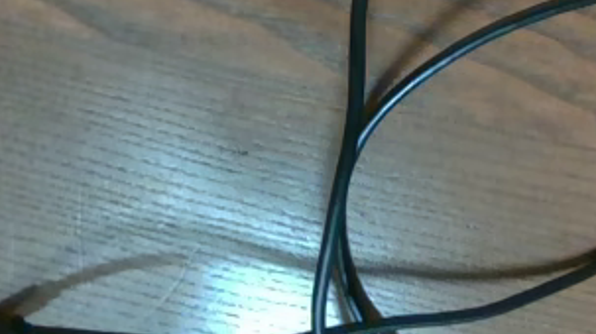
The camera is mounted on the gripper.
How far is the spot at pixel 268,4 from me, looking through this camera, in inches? The spot at pixel 268,4 sits about 7.9 in away.
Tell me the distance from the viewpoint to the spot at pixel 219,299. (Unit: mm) 231 mm or so.
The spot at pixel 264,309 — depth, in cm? Depth: 23.1 cm.
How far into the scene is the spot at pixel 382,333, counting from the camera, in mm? Around 233 mm.
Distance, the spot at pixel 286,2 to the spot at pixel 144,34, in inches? Straight line: 1.8 in.
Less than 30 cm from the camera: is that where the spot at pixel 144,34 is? yep
